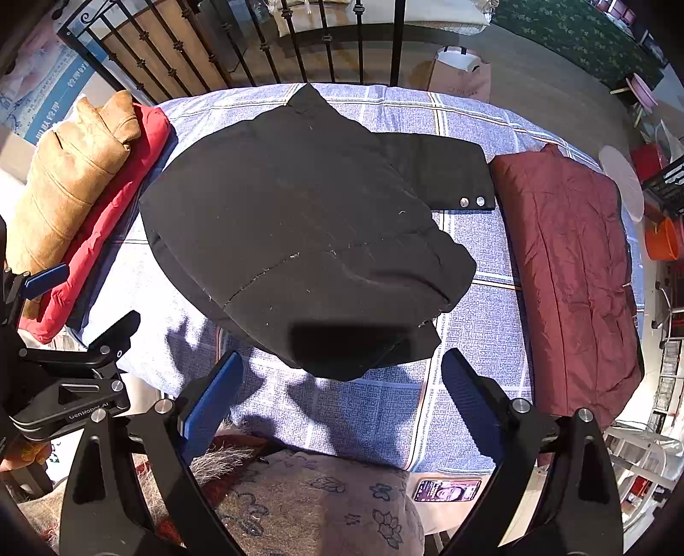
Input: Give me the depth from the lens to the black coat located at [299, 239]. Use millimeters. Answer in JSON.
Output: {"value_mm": 184}
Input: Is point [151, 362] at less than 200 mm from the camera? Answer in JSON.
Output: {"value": false}
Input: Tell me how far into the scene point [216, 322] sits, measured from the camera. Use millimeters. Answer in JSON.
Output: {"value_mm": 227}
